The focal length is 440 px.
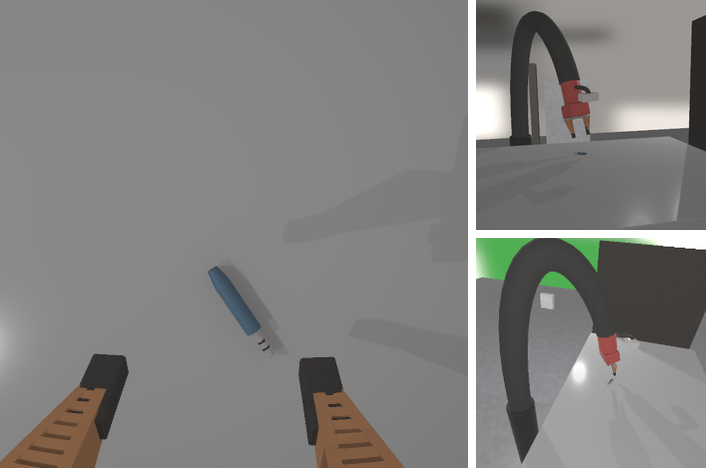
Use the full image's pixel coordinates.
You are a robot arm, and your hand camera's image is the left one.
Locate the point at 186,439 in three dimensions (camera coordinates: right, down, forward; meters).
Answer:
(-0.023, 0.099, 0.193)

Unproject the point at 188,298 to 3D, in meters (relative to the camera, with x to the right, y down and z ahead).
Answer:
(-0.020, 0.027, 0.184)

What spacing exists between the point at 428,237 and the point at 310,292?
0.186 ft

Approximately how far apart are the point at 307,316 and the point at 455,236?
7.4 cm

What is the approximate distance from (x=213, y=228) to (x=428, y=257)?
94mm

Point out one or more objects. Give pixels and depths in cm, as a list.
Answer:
- plug (239, 307): 17.6 cm

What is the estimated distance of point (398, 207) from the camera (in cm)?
17.4

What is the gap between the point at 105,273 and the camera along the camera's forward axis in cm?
18.4

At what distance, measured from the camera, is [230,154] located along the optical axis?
0.17 m

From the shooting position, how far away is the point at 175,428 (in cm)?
19.3

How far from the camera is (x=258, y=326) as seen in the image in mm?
178

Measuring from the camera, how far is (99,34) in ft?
0.56

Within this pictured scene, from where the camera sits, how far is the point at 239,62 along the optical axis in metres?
0.17

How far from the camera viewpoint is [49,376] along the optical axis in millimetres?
193
